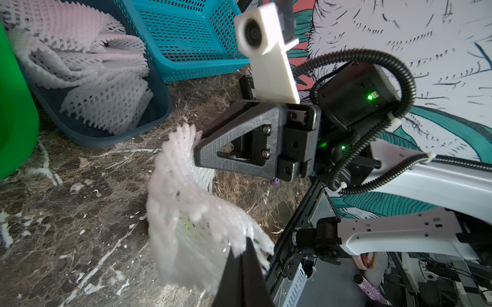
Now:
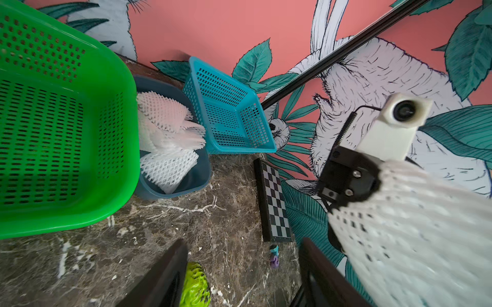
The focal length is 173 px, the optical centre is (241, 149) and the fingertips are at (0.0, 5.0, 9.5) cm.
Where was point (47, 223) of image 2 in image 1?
out of view
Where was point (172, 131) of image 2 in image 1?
[80, 49]
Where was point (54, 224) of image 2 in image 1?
out of view
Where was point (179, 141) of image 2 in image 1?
[101, 65]
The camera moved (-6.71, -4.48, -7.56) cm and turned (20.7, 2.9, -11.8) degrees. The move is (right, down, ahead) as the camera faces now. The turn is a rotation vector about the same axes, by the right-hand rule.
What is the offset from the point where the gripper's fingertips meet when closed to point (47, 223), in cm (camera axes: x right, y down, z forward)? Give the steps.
Match in image 1: out of view, so can't triangulate
Estimated depth ~ 16.5 cm
Right of the camera ~ -18.6 cm
Down from the camera ~ 6.7 cm
Offset = (right, down, depth) - fingertips = (-18.6, 6.7, 16.5) - (0.0, 5.0, 9.5) = (-18.6, 1.7, 7.0) cm
Between the fingers? no
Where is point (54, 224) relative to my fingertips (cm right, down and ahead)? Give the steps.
Match in image 1: out of view, so can't triangulate
Estimated depth ~ 16.8 cm
Right of the camera ~ -18.3 cm
Down from the camera ~ 6.9 cm
Offset = (right, down, depth) - fingertips = (-18.3, 6.9, 16.8) - (0.0, 5.0, 9.5) = (-18.3, 1.9, 7.3) cm
Between the fingers? no
